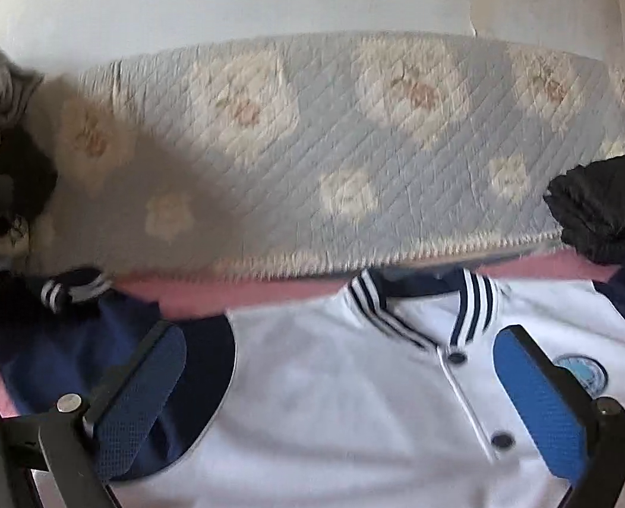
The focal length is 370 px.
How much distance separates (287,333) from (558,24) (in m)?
0.854

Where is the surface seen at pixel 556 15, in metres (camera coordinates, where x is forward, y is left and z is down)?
(0.560, -0.551, -0.532)

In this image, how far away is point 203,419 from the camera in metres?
0.253

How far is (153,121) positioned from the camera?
566 millimetres

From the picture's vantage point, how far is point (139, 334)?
0.968 feet

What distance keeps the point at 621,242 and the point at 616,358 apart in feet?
0.881

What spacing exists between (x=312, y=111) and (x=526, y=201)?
1.338ft

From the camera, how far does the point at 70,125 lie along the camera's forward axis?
55.9cm

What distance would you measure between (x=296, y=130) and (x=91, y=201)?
0.392 m

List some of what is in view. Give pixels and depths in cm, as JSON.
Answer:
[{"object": "striped collar", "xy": [470, 311], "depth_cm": 39.6}, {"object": "quilted floral cover", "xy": [339, 156], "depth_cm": 57.2}, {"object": "round blue badge", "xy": [586, 373], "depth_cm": 25.2}, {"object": "white jacket", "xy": [339, 423], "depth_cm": 25.9}]

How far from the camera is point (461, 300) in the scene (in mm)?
418

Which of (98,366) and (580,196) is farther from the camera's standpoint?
(580,196)

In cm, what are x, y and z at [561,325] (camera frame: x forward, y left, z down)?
(32.1, -26.3, 8.4)

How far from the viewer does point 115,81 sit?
55.0cm

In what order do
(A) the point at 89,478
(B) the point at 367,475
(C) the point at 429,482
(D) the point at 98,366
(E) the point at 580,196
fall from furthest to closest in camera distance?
(E) the point at 580,196, (D) the point at 98,366, (B) the point at 367,475, (C) the point at 429,482, (A) the point at 89,478

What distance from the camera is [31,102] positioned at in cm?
54.8

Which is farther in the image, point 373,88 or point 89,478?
point 373,88

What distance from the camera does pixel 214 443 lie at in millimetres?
236
